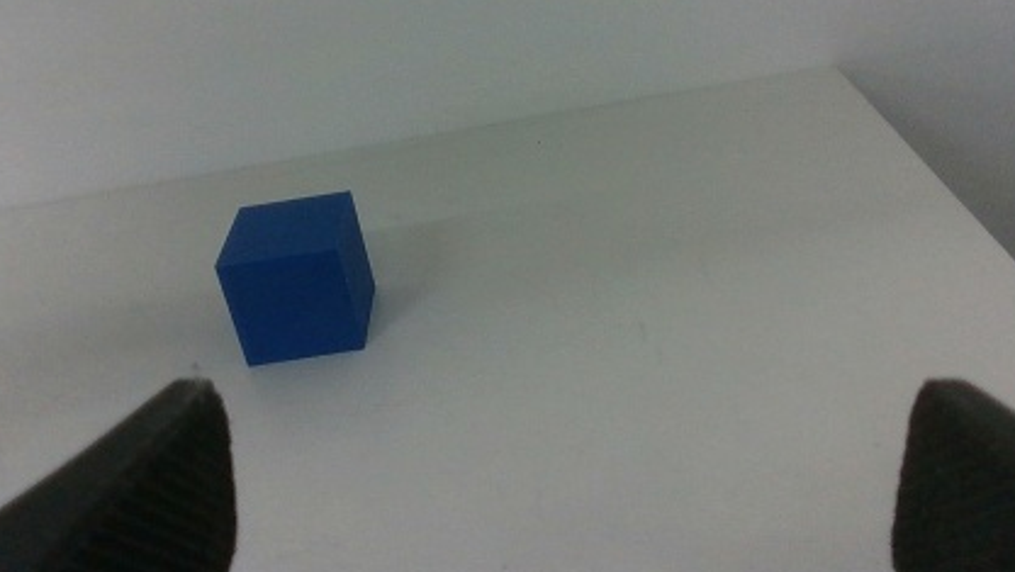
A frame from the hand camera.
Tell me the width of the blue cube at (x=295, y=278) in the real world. 0.063 metres
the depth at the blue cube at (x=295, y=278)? 0.446 metres
